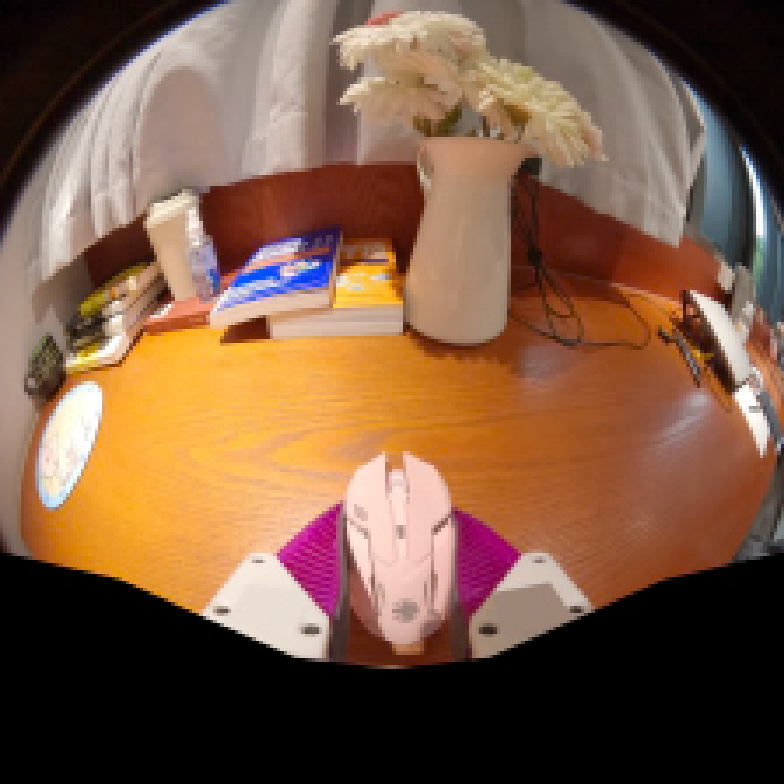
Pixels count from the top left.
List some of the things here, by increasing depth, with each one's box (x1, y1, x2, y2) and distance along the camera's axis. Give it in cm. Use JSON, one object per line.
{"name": "white paper cup", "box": [144, 189, 200, 301], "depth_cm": 25.7}
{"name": "small black object", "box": [522, 158, 542, 178], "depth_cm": 26.2}
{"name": "white pitcher vase", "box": [402, 136, 536, 346], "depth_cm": 28.3}
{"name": "clear spray bottle", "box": [186, 206, 220, 301], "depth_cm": 31.3}
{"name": "blue book", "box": [210, 228, 343, 329], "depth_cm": 31.8}
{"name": "yellow book", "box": [266, 238, 402, 340], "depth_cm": 34.1}

